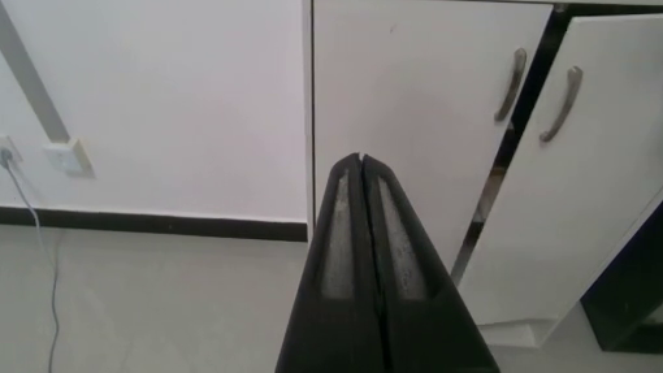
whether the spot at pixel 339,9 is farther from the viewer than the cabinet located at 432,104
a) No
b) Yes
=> a
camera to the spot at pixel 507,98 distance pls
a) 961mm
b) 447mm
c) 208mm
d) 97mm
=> b
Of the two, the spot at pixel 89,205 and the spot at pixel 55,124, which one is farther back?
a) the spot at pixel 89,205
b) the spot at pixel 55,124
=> a
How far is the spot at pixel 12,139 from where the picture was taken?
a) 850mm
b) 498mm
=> a
